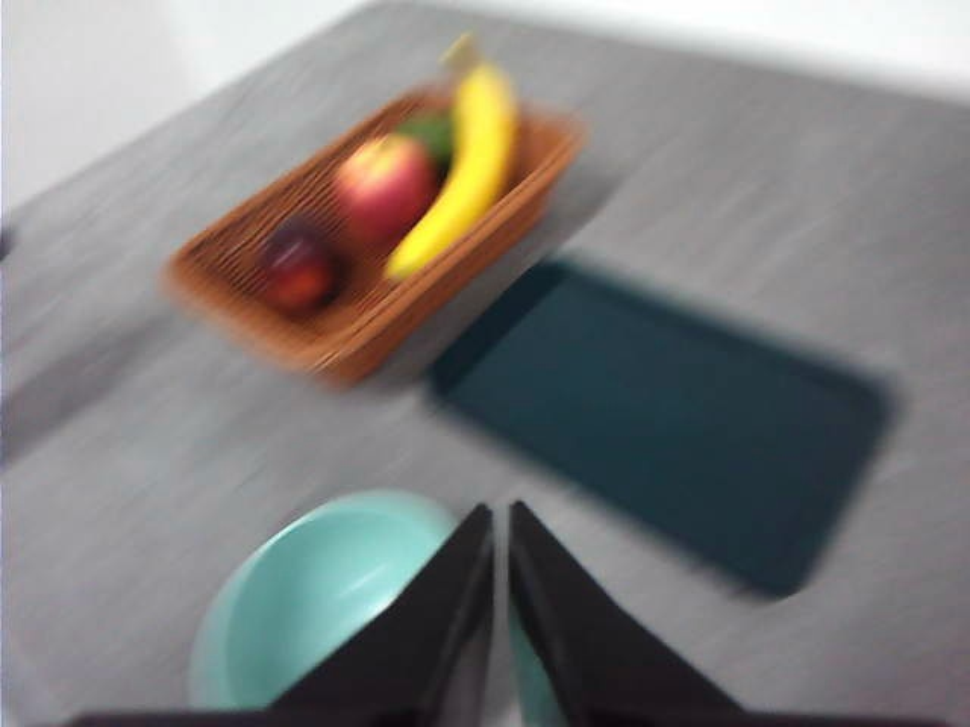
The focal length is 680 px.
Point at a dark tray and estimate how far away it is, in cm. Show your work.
Pixel: (667, 411)
Opposite edges: (499, 300), (845, 507)
Apparent span = sqrt((845 - 499)^2 + (507 - 300)^2) = 403 px
True span: about 26.3 cm
Depth = focal length * true span / apparent span = 680 * 26.3 / 403 = 44.4 cm
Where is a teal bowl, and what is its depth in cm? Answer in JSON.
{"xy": [305, 608], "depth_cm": 36.4}
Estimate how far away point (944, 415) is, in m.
0.402
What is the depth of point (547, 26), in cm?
81.2
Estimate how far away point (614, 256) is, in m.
0.533
